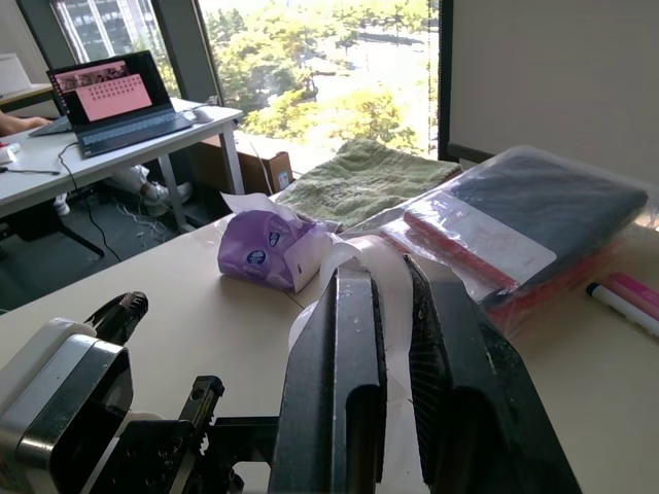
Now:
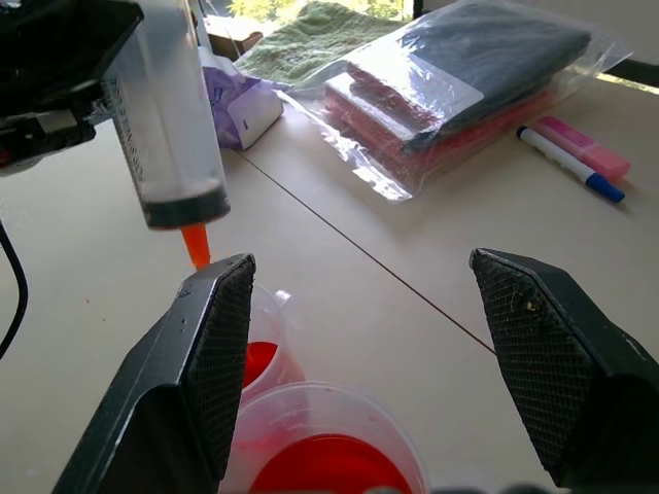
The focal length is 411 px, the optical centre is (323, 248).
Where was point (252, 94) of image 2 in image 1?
[308, 238]
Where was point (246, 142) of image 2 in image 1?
[298, 286]
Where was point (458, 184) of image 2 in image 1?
[537, 348]
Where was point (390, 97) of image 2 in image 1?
[456, 252]
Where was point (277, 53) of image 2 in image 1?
[321, 188]
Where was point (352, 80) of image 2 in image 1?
[411, 230]
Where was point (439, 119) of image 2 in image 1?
[514, 281]
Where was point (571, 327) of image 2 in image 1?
on the gripper
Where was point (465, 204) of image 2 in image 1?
[552, 374]
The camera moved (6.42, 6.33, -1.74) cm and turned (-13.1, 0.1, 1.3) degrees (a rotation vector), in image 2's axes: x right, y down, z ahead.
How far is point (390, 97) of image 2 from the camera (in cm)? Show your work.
In image 1: (456, 252)
Lens distortion: small
Without the rotation = (456, 252) rotated by (13.1, -0.1, -1.3) degrees = (458, 153)
Shift in x = 458 - 390 = 68 px
Pixels from centre = 458 - 323 = 135 px
Depth = (focal length * move right - pixels from centre * move ahead) / shift = (411 * 6.42 - 135 * (-1.74)) / 68 = (2638.62 - (-234.9)) / 68 = 2873.52 / 68 = 42.3 cm
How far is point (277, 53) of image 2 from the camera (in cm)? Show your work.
In image 1: (321, 188)
Lens distortion: small
Without the rotation = (321, 188) rotated by (13.1, -0.1, -1.3) degrees = (318, 87)
Shift in x = 318 - 277 = 41 px
Pixels from centre = 318 - 323 = -5 px
Depth = (focal length * move right - pixels from centre * move ahead) / shift = (411 * 6.42 - (-5) * (-1.74)) / 41 = (2638.62 - 8.7) / 41 = 2629.92 / 41 = 64.1 cm
